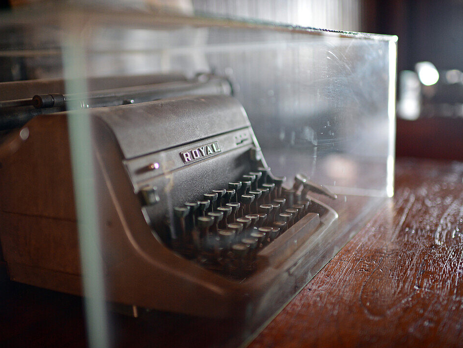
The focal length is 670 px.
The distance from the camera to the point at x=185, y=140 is 889 millimetres.
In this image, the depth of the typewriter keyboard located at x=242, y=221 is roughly 837 millimetres.
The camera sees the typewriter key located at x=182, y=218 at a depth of 797 millimetres.
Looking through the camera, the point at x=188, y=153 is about 879 millimetres away.
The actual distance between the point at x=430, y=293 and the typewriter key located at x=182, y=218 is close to 308 millimetres.
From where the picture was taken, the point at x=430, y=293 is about 793 millimetres away.
